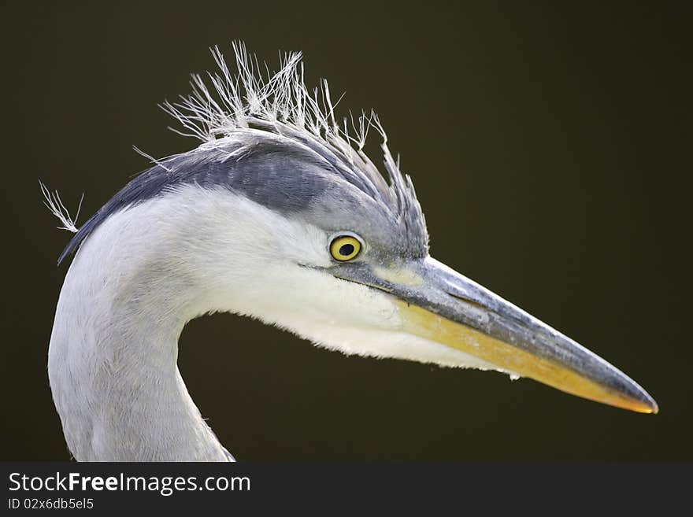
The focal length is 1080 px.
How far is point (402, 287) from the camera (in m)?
0.479
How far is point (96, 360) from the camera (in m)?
0.454
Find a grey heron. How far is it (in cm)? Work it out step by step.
Position in the image: (268, 266)
Edges: (70, 271), (637, 384)
Apparent size = √((637 - 70)² + (384 - 271)²) = 578 px
Actual size ≈ 25.0 cm
Depth = focal length × actual size / apparent size = 1080 × 25.0 / 578 = 46.7 cm
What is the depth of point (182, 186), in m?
0.458
